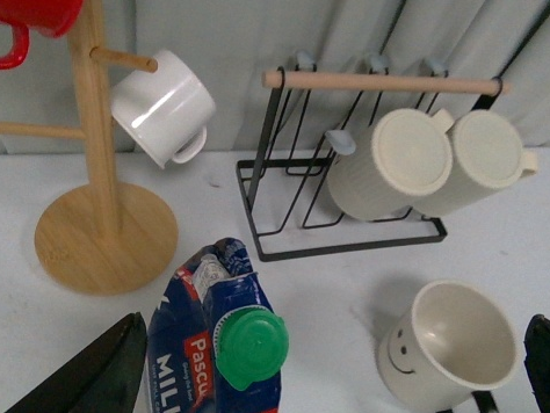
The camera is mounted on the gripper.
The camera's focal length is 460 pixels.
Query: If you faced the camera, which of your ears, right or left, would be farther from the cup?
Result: Right.
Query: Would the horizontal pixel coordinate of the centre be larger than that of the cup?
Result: No.
